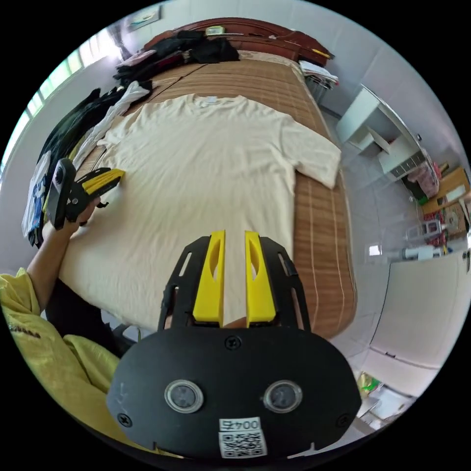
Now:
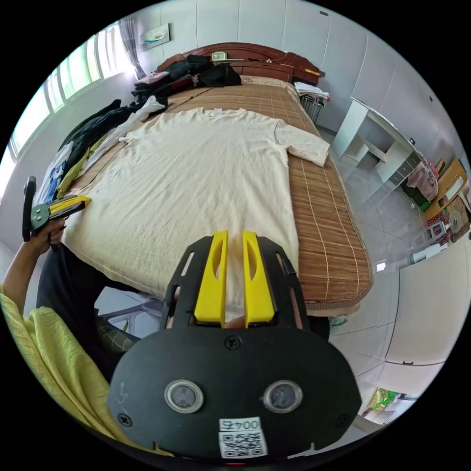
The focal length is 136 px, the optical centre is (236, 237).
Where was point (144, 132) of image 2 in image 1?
[124, 133]
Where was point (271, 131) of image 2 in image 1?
[276, 133]
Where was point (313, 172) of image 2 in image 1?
[320, 197]
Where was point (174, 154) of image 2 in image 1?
[161, 172]
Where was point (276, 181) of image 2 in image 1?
[279, 217]
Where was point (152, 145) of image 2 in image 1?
[134, 154]
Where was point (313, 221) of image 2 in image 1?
[311, 267]
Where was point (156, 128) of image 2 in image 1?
[137, 126]
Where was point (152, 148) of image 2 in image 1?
[134, 159]
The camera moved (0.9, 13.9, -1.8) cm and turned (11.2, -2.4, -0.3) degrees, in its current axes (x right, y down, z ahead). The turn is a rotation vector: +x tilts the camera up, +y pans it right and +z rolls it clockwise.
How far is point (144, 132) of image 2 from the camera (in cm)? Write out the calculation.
Match in image 1: (124, 133)
Lens distortion: too large to triangulate
Depth by eye ~ 40.3 cm
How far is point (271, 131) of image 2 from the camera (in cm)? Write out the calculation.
Match in image 1: (276, 133)
Lens distortion: too large to triangulate
Depth by eye ~ 39.7 cm
